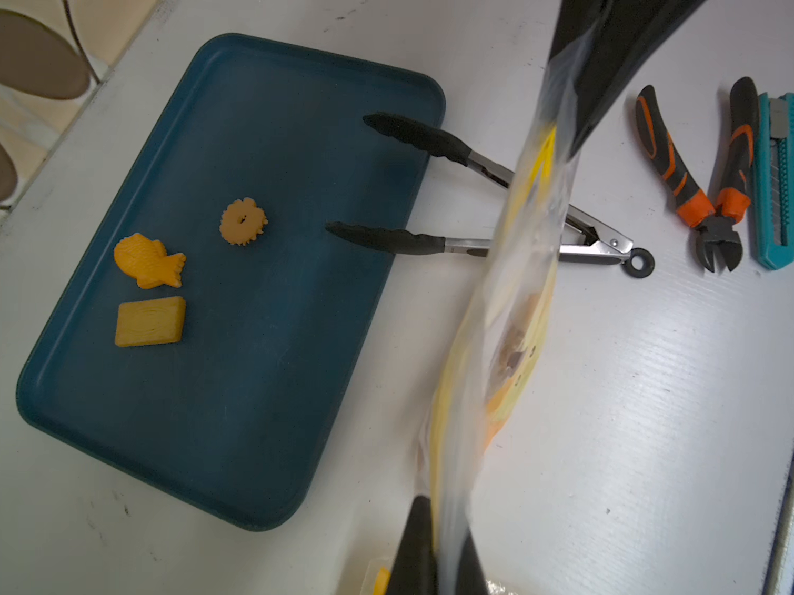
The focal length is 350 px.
Question: If the turquoise utility knife at <774, 204> stays put, which way does the orange frilled round cookie at <244, 220> go to reach it, right or left?
Answer: right

Question: What camera-frame translation would place the orange fish-shaped cookie at <146, 264> exactly where the turquoise utility knife at <774, 204> is (left/right, up/down, forward/back)? [cm]
Answer: 51.1 to the right, then 4.0 up, then 2.7 back

Question: Is the width of the orange frilled round cookie at <244, 220> greater than 8 cm? Write 1 for yes and 0 for no.
Answer: 0

